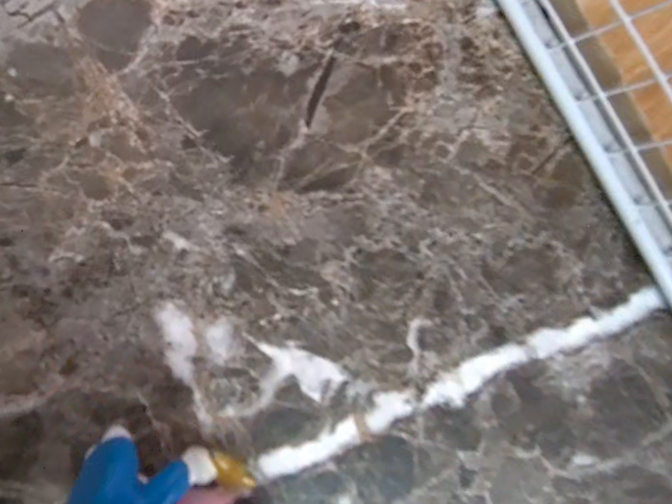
farther from camera (pixel (104, 209) vs pixel (365, 61)) = pixel (365, 61)
sensor-to-pixel (421, 206) distance = 0.153m
pixel (318, 43) distance to camera = 0.142m
